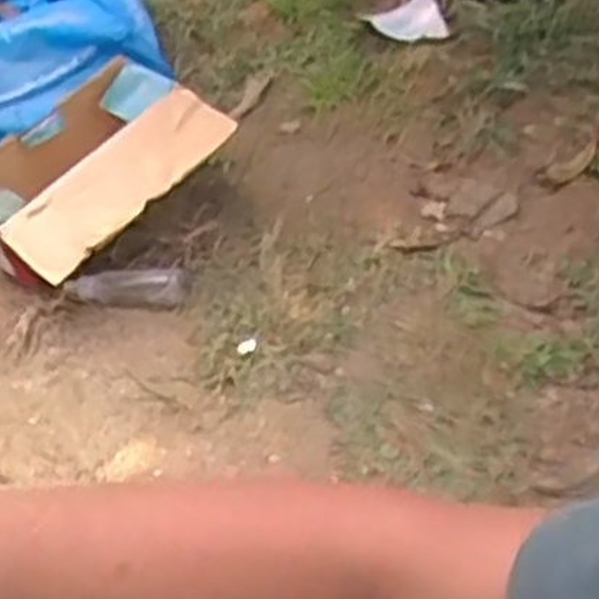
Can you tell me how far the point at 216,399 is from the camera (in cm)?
107.4

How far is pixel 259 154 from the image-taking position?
131.5 centimetres

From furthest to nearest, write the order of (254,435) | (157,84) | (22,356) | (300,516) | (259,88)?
(259,88)
(157,84)
(22,356)
(254,435)
(300,516)

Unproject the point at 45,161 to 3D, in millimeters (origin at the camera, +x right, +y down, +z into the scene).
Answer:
(-305, -165, 1290)

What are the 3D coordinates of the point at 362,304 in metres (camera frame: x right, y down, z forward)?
(0.066, 0.005, 1.157)

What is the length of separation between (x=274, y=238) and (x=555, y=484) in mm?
443

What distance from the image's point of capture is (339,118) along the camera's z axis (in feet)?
4.422

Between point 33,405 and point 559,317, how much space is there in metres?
0.537

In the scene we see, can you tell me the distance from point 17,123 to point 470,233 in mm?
571

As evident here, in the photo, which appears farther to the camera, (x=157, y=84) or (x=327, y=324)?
(x=157, y=84)

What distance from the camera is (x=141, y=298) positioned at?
3.911 ft

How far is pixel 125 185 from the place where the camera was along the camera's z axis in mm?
1168

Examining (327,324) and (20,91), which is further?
(20,91)

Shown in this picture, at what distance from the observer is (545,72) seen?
134.9 centimetres

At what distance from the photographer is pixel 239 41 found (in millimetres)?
1463

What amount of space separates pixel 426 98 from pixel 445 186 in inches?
6.85

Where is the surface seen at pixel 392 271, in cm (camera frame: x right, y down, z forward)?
(10.2, -3.1, 119.7)

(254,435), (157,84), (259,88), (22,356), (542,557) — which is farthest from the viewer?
(259,88)

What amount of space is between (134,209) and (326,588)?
2.704ft

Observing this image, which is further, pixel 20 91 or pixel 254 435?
pixel 20 91

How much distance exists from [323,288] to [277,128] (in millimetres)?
267

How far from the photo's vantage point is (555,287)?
3.735 ft

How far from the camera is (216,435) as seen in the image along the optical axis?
41.09 inches
